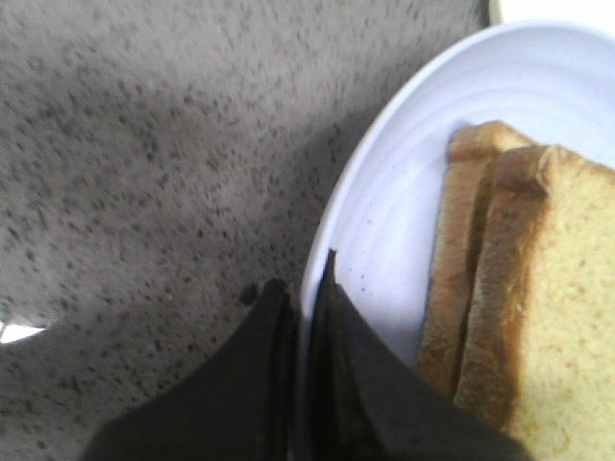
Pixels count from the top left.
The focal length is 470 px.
**How far away from the viewer does point <230, 286> sit? Round it.**
0.15m

**Report the depth value at point <320, 445>. Round it.**
0.08m

**How far from the camera would you say point <418, 306> is? Round it.**
0.17m

**Depth check: which is nearer the camera, point <519, 300> or point <302, 348>?**
point <302, 348>

**Tell me the distance from the viewpoint to point <544, 325>. Round it.**
0.14m

**Tell me the distance from the camera to point <33, 239>. Round it.**
0.13m

